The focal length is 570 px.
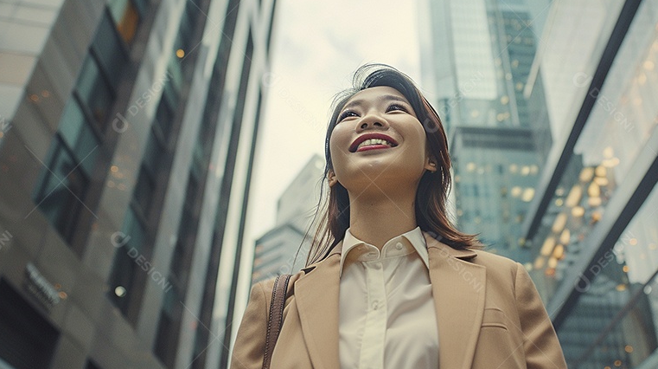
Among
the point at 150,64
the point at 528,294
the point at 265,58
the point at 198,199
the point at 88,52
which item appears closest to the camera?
the point at 528,294

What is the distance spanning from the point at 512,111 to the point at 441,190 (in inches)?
897

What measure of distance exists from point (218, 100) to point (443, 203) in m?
23.3

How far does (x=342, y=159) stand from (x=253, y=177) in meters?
35.3

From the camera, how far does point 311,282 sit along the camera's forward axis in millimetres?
2099

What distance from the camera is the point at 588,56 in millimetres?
15656

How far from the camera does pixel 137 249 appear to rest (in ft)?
52.5

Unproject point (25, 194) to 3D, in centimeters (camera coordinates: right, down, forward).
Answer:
(-496, 16, 975)

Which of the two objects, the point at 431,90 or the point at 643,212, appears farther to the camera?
the point at 431,90

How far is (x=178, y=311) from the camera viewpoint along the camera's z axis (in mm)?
18958

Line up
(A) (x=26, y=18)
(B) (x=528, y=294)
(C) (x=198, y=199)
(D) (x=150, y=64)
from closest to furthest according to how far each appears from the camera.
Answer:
(B) (x=528, y=294) < (A) (x=26, y=18) < (D) (x=150, y=64) < (C) (x=198, y=199)

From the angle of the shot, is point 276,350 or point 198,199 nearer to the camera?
point 276,350

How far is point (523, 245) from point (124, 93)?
15838 millimetres

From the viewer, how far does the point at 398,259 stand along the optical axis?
2.15m

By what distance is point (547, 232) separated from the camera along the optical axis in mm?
19576

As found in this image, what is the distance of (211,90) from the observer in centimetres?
2480

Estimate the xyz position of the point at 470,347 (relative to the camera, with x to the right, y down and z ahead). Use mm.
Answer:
(432, 496, 1703)

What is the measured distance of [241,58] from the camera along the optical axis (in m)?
28.7

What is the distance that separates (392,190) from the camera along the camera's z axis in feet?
7.50

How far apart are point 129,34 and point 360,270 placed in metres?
14.9

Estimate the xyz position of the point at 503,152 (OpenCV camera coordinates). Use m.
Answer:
(7.41, -1.37, 23.58)

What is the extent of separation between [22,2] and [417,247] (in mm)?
10681

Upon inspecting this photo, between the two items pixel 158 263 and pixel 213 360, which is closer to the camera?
pixel 158 263
